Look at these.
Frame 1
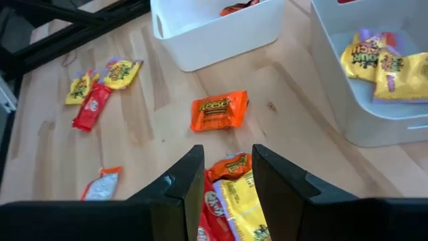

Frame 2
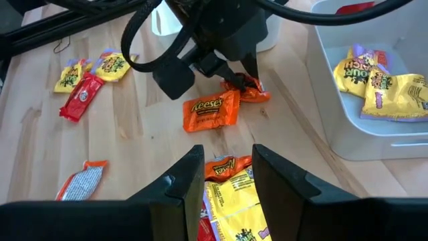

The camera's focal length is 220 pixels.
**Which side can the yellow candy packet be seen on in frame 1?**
left

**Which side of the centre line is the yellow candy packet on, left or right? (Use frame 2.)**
right

